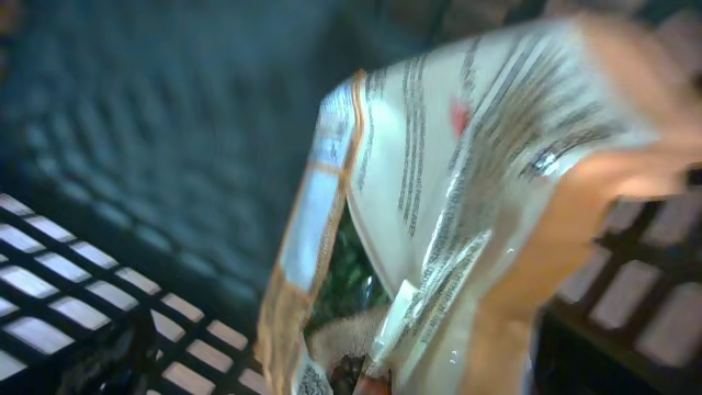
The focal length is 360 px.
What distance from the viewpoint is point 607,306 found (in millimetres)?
129

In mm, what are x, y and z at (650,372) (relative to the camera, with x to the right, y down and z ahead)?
(54, 31, 63)

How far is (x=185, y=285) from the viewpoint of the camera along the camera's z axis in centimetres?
25.3

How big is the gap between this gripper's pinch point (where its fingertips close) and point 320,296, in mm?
74

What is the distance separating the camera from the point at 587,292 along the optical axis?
14.1 centimetres

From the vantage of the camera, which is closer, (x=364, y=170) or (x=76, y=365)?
(x=76, y=365)

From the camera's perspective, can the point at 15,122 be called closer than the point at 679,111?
No

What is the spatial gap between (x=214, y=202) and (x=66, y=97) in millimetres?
137

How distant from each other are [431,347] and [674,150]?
85mm

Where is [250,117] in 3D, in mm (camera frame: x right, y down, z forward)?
(-69, -55, 252)

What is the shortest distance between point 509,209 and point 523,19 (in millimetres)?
106

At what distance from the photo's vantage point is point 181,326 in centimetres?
22.2

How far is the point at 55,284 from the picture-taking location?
205mm

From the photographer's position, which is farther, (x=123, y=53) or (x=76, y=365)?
(x=123, y=53)

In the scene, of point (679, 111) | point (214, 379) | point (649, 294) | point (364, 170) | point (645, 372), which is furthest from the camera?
point (214, 379)

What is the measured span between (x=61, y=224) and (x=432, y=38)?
0.281 meters

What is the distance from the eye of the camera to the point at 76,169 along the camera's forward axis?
0.264 m

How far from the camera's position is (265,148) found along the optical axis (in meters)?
0.252

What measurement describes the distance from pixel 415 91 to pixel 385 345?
88 millimetres

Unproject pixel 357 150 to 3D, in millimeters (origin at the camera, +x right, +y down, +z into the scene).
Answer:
(4, -21, 164)

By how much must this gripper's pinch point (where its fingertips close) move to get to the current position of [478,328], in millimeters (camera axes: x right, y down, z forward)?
(38, 4, 8)

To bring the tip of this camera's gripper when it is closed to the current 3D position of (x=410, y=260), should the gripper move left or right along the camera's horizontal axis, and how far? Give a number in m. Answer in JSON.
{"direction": "right", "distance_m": 0.023}

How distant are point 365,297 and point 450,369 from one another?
0.051 metres

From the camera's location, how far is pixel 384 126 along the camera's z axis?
0.149m

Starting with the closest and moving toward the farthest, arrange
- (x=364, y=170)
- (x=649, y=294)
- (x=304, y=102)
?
1. (x=649, y=294)
2. (x=364, y=170)
3. (x=304, y=102)

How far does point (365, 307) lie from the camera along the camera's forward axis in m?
0.147

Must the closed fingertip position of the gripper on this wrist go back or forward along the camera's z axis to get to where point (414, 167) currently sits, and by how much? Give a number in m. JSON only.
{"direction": "forward", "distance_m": 0.040}
